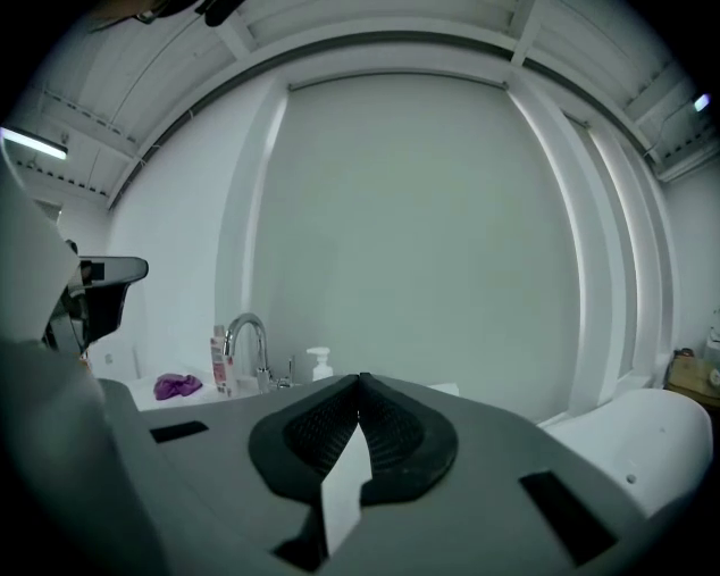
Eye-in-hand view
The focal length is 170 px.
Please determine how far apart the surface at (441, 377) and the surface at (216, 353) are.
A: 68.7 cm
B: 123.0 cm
A
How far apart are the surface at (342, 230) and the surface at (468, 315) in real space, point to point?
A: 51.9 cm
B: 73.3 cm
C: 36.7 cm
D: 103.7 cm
A
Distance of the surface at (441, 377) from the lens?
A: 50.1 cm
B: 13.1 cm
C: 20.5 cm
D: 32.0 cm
A
